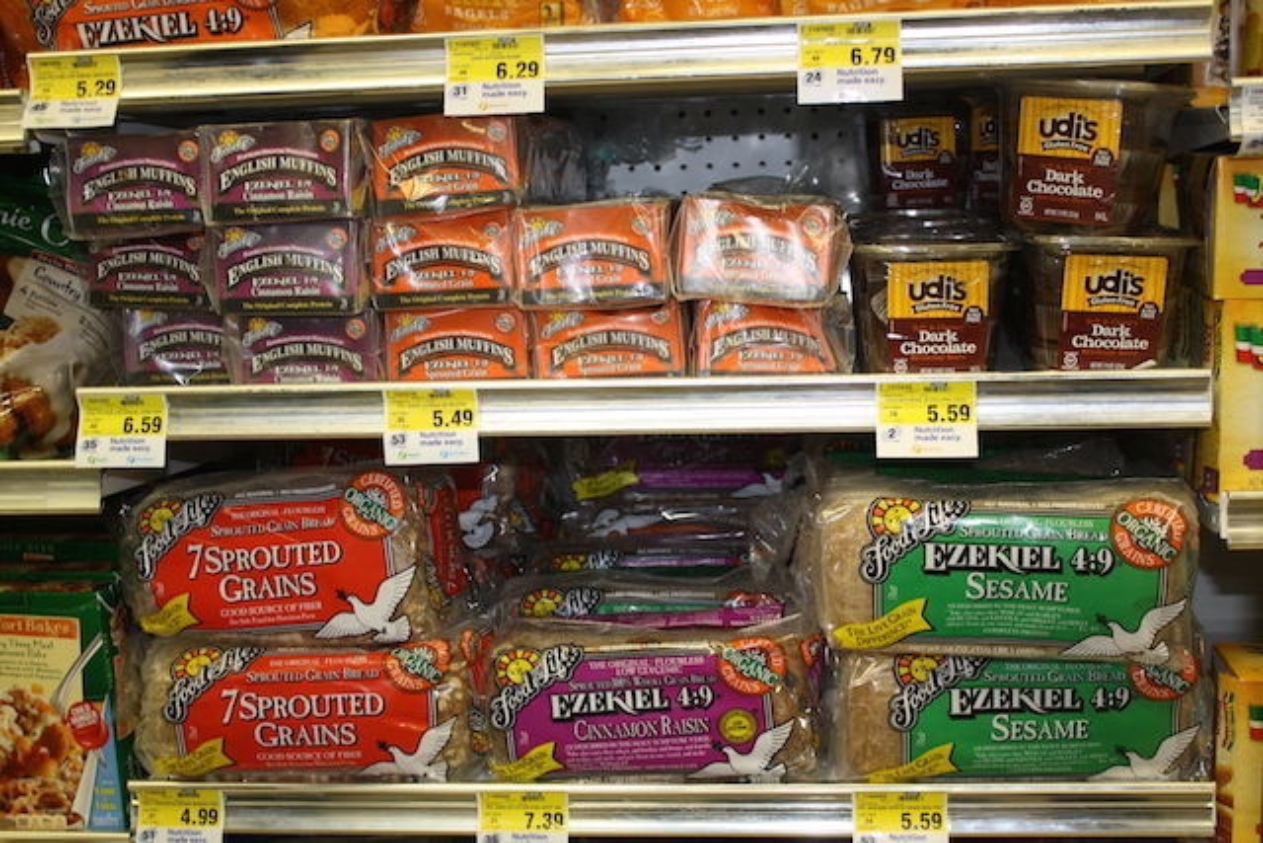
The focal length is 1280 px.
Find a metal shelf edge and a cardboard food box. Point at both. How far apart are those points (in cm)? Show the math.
Metal shelf edge: at (697, 401), depth ≈ 79.0 cm
Cardboard food box: at (1224, 224), depth ≈ 78.8 cm
Gap across the image ≈ 34.2 cm
Depth gap = 79.0 − 78.8 = 0.2 cm
Straight-line distance = √(gap across the image² + depth gap²) = √(34.2² + 0.2²) = 34.2 cm
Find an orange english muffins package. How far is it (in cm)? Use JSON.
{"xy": [760, 249], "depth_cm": 81.6}
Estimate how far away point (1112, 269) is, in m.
0.792
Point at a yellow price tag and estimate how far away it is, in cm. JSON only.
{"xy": [928, 403], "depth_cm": 78.3}
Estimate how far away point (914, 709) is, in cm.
83.0
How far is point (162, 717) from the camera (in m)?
0.860
